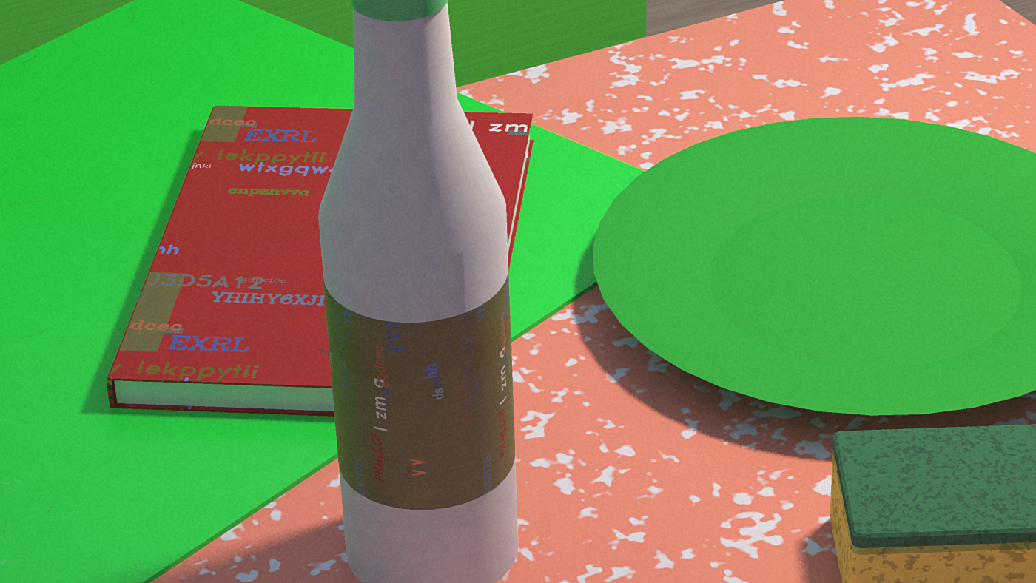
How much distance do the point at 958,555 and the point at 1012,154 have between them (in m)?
0.277

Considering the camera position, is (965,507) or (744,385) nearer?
(965,507)

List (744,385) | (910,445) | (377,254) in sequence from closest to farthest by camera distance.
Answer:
1. (377,254)
2. (910,445)
3. (744,385)

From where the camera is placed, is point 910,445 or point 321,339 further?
point 321,339

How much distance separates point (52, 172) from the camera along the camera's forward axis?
1.155 meters

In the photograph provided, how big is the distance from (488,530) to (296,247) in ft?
0.680

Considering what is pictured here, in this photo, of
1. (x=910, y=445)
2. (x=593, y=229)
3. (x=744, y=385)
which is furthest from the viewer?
(x=593, y=229)

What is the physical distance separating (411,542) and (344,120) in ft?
0.991

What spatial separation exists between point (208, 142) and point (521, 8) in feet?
1.603

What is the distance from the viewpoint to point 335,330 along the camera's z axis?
872 millimetres

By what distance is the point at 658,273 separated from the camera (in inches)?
41.59

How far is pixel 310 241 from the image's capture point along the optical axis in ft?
3.535

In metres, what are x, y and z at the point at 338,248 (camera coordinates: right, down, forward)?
(-0.056, -0.014, 0.849)

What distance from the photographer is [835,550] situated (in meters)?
0.933

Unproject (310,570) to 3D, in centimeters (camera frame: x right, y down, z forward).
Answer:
(-7.1, 9.6, 93.2)

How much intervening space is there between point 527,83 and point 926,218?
8.20 inches

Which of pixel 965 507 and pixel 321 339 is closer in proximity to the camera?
pixel 965 507

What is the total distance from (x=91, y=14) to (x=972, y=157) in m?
0.561

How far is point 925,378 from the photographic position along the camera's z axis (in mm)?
994

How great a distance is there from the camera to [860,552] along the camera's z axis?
34.82 inches

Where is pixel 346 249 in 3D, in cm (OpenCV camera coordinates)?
(-5.4, -1.3, 84.6)

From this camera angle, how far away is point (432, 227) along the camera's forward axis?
838mm

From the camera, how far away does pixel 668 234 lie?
3.543ft
